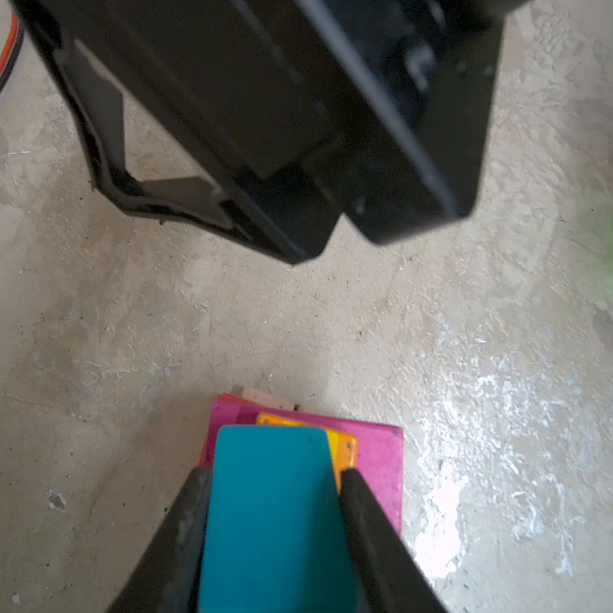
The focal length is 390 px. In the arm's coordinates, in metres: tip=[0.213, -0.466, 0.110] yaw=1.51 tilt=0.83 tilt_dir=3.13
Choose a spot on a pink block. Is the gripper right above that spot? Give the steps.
Pink block: pixel (379, 463)
Spot straight below the gripper: (283, 464)
Gap right in the picture ≈ 0.031 m
Gap up in the picture ≈ 0.005 m
Picture right, in the arm's axes = (cos(yaw), sin(yaw)) = (cos(1.51), sin(1.51)) = (0.061, 0.998)
Picture up, in the arm's axes = (-sin(yaw), cos(yaw)) = (-0.998, 0.061)
Move = gap right × picture right + gap up × picture up = 0.031 × (0.061, 0.998) + 0.005 × (-0.998, 0.061) = (-0.003, 0.031) m
Target = tip + move = (0.213, -0.466) + (-0.003, 0.031) = (0.210, -0.435) m
Distance to move = √((-0.003)² + 0.031²) = 0.031 m
Lined up (within 0.02 m)? 0.031 ≥ 0.02, so no
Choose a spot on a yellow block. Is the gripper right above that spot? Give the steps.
Yellow block: pixel (341, 441)
Spot straight below the gripper: (283, 464)
Gap right in the picture ≈ 0.018 m
Gap up in the picture ≈ 0.011 m
Picture right, in the arm's axes = (cos(yaw), sin(yaw)) = (cos(1.51), sin(1.51)) = (0.061, 0.998)
Picture up, in the arm's axes = (-sin(yaw), cos(yaw)) = (-0.998, 0.061)
Move = gap right × picture right + gap up × picture up = 0.018 × (0.061, 0.998) + 0.011 × (-0.998, 0.061) = (-0.010, 0.019) m
Target = tip + move = (0.213, -0.466) + (-0.010, 0.019) = (0.203, -0.447) m
Distance to move = √((-0.010)² + 0.019²) = 0.021 m
Lined up (within 0.02 m)? 0.021 ≥ 0.02, so no
